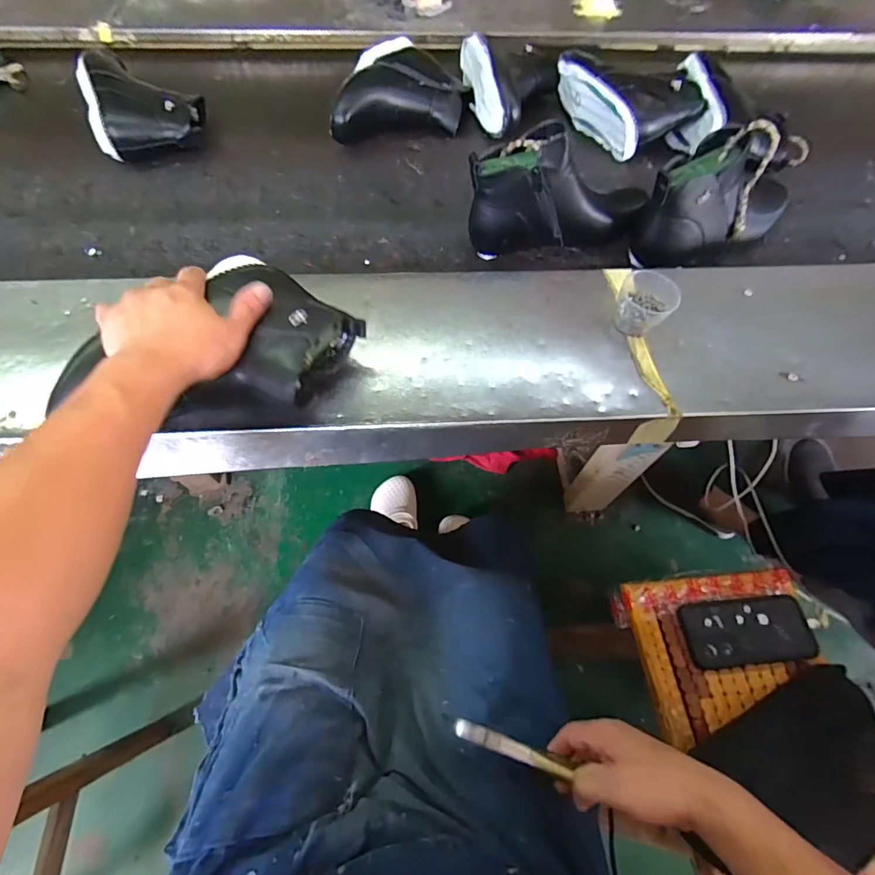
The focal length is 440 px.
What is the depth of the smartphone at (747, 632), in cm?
59.4
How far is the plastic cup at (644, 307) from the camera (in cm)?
52.7
